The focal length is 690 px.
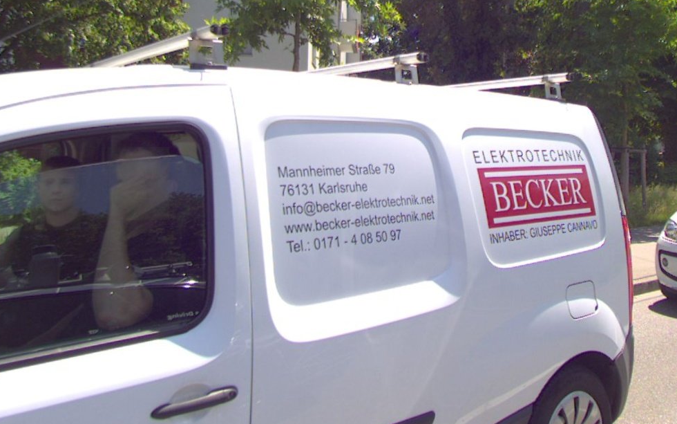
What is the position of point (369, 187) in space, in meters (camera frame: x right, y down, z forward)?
(0.11, -0.08, 2.30)

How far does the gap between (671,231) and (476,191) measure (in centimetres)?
509

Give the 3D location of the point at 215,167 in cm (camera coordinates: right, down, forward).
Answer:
(-34, -12, 192)

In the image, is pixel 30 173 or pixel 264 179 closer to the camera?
pixel 30 173

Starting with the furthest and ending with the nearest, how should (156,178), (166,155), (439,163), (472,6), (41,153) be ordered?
1. (472,6)
2. (439,163)
3. (166,155)
4. (156,178)
5. (41,153)

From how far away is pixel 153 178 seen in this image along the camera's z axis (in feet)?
6.72

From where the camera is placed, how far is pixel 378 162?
2.34m

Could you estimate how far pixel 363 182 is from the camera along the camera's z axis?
2249 millimetres

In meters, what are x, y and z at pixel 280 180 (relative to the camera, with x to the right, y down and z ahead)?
(-0.17, -0.09, 2.07)

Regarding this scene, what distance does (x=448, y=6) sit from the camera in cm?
1577

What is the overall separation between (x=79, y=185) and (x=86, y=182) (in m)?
0.08

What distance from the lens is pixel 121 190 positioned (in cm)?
183

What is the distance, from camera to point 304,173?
2127 mm

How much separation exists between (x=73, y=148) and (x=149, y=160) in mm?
190

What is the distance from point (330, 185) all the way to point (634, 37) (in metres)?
12.5

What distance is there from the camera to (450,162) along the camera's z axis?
253 centimetres

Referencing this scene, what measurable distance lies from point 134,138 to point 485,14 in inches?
575

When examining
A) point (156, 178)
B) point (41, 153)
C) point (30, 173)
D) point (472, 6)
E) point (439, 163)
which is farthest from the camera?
point (472, 6)

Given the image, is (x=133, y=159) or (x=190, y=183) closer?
(x=133, y=159)

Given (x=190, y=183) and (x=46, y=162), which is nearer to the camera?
(x=46, y=162)

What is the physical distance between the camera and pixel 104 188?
5.86ft

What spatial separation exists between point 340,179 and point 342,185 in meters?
0.02

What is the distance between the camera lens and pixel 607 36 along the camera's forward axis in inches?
494
